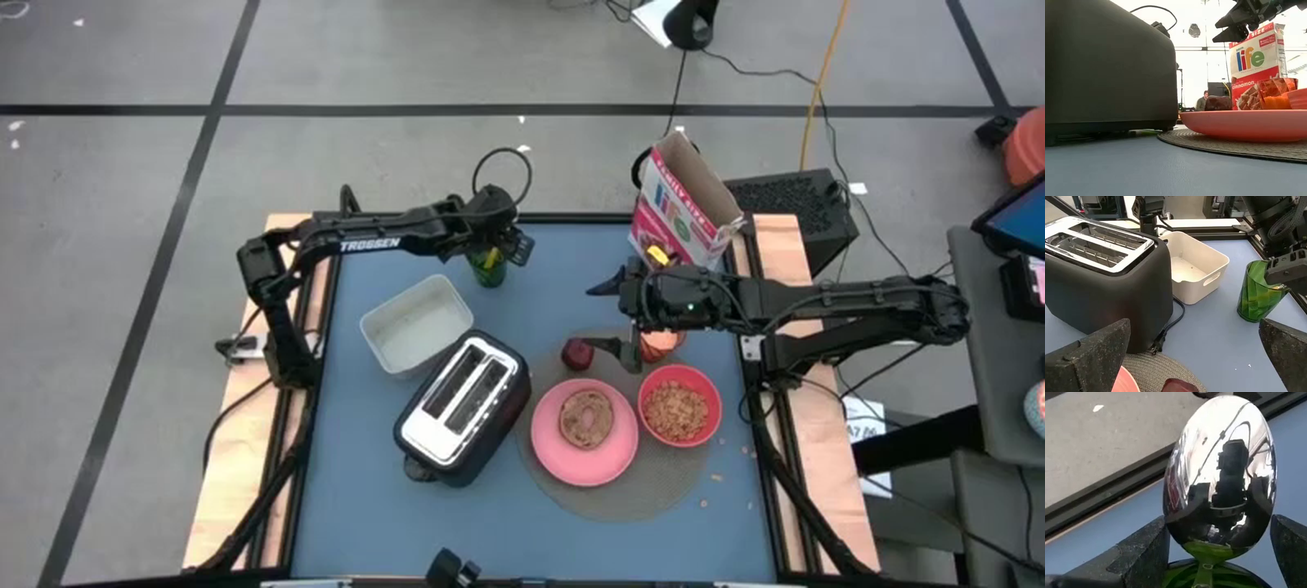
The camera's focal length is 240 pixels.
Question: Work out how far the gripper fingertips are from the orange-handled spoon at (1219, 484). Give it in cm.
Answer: Approximately 2.6cm

